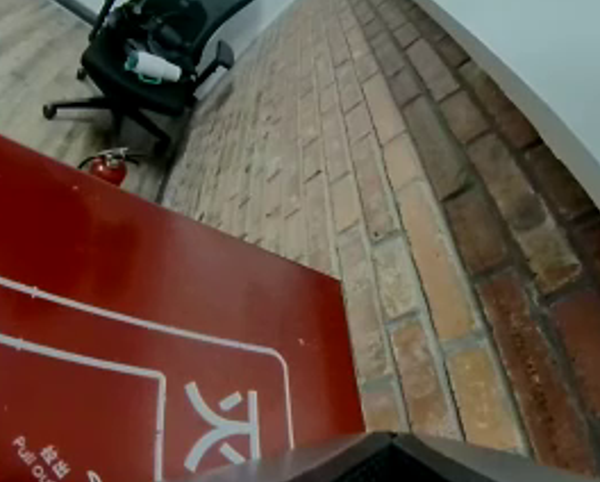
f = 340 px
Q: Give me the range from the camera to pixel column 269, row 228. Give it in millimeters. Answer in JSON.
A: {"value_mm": 732}
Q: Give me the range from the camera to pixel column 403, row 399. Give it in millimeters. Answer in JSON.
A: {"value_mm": 337}
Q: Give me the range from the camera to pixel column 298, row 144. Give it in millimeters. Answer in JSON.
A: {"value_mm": 809}
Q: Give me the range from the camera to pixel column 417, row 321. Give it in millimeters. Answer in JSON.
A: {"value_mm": 365}
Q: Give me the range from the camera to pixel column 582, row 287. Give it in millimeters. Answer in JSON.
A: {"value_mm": 237}
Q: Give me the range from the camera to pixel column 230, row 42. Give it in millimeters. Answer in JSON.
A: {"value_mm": 2094}
